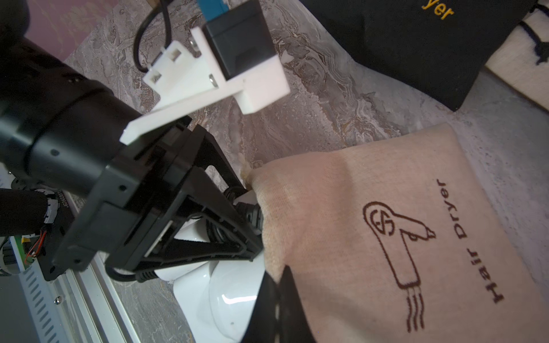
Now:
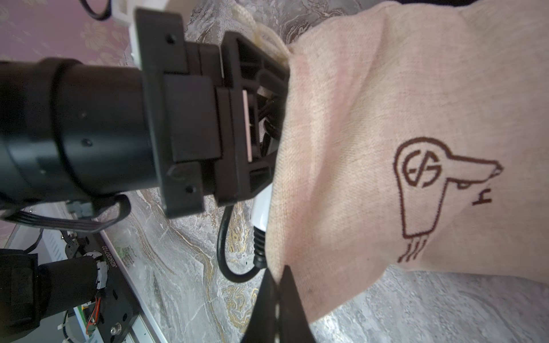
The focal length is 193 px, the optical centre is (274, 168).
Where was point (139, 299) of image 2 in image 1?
hidden
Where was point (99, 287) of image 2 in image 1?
[46, 222]
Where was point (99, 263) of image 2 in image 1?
[50, 200]
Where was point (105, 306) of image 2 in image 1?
[49, 240]
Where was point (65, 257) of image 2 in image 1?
[10, 188]
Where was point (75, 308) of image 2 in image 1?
[16, 238]
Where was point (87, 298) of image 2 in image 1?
[30, 229]
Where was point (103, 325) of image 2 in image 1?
[45, 257]
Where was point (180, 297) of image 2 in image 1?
hidden
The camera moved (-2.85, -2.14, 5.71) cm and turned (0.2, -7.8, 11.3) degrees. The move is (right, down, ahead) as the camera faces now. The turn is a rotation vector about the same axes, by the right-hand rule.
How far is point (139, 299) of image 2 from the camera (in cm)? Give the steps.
Match in image 1: hidden, so can't triangulate
Estimated depth ≈ 27.3 cm
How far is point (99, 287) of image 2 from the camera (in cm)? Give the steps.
Match in image 1: (46, 222)
Lens distortion: small, but non-square pixels can throw off triangulation
Estimated depth ≈ 28.4 cm
